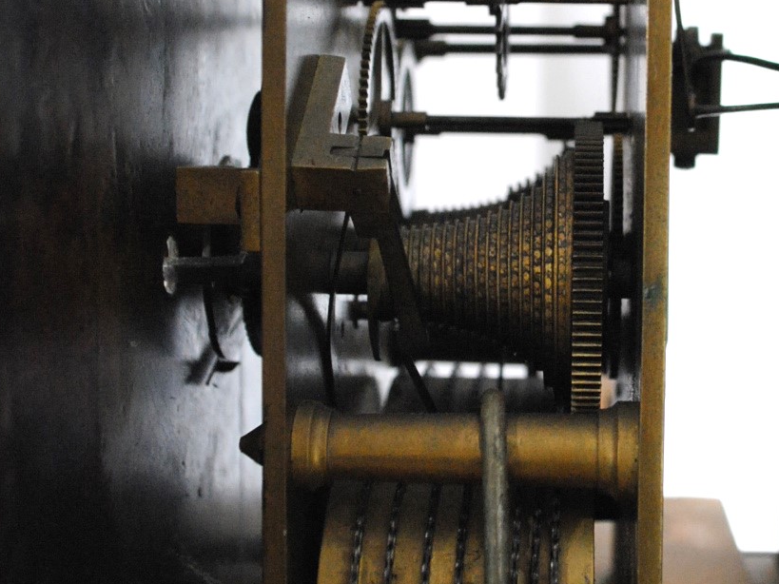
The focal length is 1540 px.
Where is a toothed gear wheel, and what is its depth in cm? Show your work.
Position in the image: (588, 266)
Opposite edges: (584, 410), (588, 119)
Span in the image = √((588 - 584)² + (410 - 119)²) = 291 px
True span ≈ 5.2 cm
Distance from the camera = focal length × true span / span in the image = 1540 × 5.2 / 291 = 27.5 cm
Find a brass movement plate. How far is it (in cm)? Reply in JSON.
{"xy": [656, 285], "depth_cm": 24.0}
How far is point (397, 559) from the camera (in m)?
0.26
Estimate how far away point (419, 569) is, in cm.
25.4
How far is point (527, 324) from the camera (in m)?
0.29
